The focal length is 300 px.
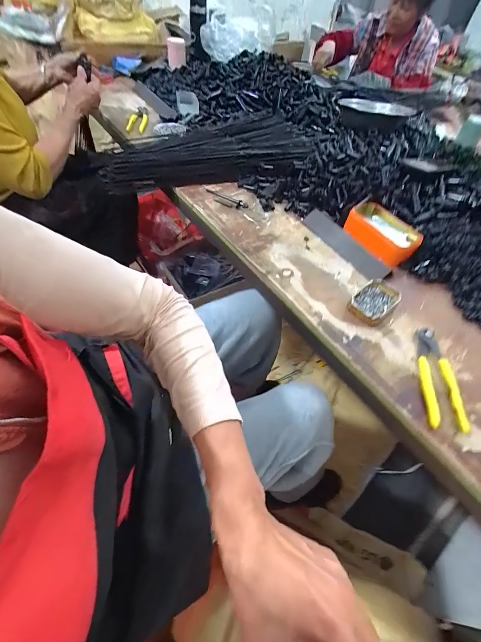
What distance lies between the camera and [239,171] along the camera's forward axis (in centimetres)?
73.2

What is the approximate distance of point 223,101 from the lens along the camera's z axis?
0.948 meters

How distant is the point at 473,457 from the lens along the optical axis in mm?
376

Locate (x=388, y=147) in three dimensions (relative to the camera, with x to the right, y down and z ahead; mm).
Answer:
(379, -443, 762)

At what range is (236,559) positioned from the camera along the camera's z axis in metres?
0.215

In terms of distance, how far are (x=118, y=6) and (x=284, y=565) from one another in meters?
2.370

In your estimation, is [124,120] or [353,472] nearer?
[124,120]

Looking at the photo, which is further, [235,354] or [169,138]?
[169,138]

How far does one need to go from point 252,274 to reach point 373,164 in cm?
38.7

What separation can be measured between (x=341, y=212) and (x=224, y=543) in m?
0.635

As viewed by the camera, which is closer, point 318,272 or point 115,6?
point 318,272

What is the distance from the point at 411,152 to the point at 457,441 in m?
0.732

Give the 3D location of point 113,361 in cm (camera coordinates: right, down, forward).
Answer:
(-19.6, 6.3, 46.1)

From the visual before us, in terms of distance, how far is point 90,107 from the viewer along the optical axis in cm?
82.3

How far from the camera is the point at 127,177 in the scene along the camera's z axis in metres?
0.671

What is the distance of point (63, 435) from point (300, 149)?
0.822 m

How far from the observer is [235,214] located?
2.152ft

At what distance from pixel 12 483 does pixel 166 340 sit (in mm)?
160

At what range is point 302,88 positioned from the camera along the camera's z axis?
0.962 m

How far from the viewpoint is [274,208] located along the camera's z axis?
67.5 centimetres

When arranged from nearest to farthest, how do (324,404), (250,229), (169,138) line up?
(324,404) → (250,229) → (169,138)

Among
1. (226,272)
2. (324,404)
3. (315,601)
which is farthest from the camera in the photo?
(226,272)

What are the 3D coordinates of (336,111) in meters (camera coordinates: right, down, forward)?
(0.322, -0.702, 1.001)
